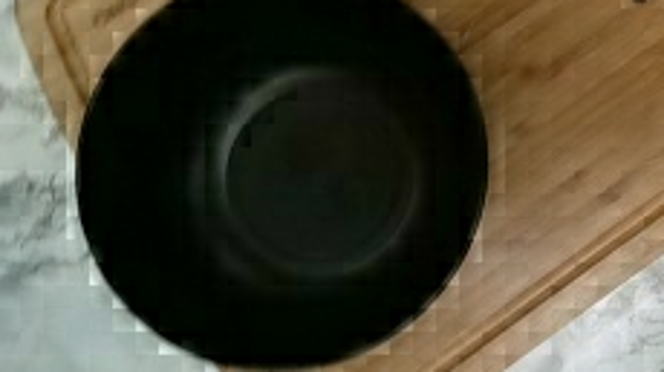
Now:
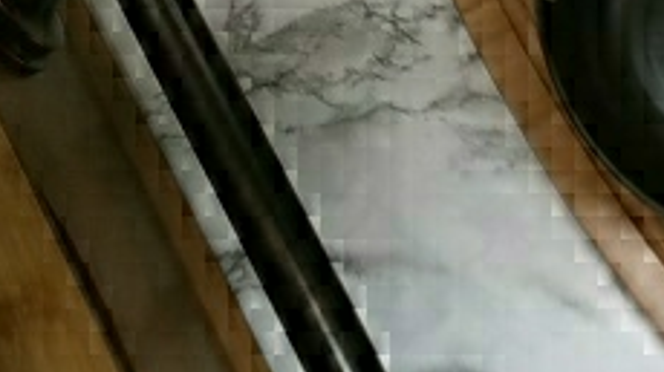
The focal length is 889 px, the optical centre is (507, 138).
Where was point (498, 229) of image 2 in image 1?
[144, 349]
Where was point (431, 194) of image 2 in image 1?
[89, 327]
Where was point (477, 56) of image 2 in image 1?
hidden
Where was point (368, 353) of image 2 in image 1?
out of view
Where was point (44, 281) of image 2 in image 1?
out of view
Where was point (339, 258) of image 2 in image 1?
out of view
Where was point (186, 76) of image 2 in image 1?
out of view
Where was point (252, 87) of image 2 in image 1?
out of view
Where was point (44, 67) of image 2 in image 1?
out of view
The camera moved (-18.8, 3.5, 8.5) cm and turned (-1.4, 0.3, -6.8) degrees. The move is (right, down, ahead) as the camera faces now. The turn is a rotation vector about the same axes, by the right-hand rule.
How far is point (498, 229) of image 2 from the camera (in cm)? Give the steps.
In image 1: (144, 349)
Lens distortion: small
Corrected for the turn = (144, 349) rotated by (1.4, -0.3, 6.8) degrees = (119, 282)
Parallax in x = 119 - 498 = -379 px
Pixels from centre = 119 - 507 = -388 px
Depth = (focal length · move right - pixels from centre · move ahead) / parallax = (889 · (-18.8) - (-388) · 8.5) / (-379) = (-16713.2 - (-3298)) / (-379) = -13415.2 / (-379) = 35.4 cm
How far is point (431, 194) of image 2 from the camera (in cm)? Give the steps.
In image 1: (89, 327)
Lens distortion: small
Corrected for the turn = (89, 327) rotated by (1.4, -0.3, 6.8) degrees = (67, 254)
Parallax in x = 67 - 431 = -364 px
Pixels from centre = 67 - 507 = -440 px
Depth = (focal length · move right - pixels from centre · move ahead) / parallax = (889 · (-18.8) - (-440) · 8.5) / (-364) = (-16713.2 - (-3740)) / (-364) = -12973.2 / (-364) = 35.6 cm
